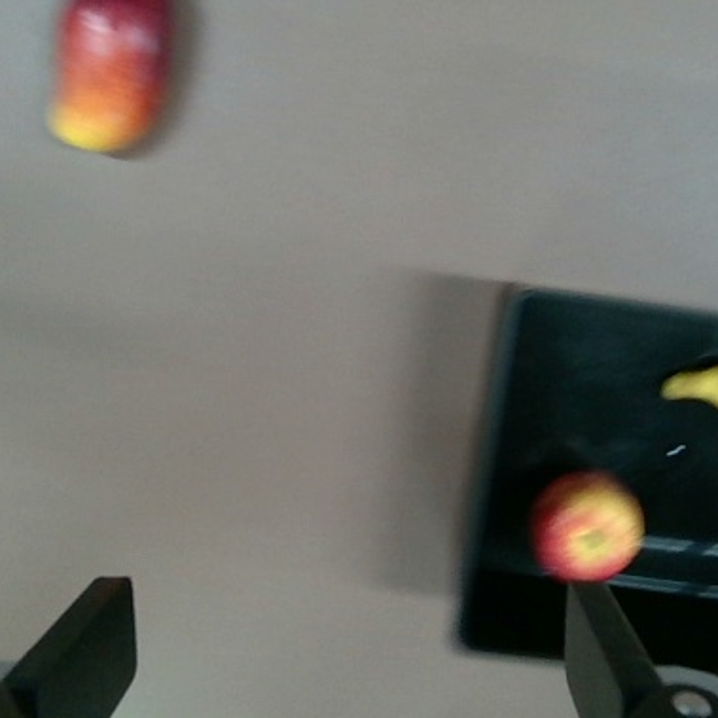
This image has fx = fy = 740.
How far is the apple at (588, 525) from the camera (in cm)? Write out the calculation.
True size ≈ 7.5 cm
Edges: (531, 525), (643, 525)
Size in the image = 643 - 531 = 112 px
Depth = focal length · true size / size in the image = 740 · 7.5 / 112 = 49.6 cm
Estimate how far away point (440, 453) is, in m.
0.552
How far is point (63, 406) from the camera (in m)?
0.544
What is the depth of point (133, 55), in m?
0.444
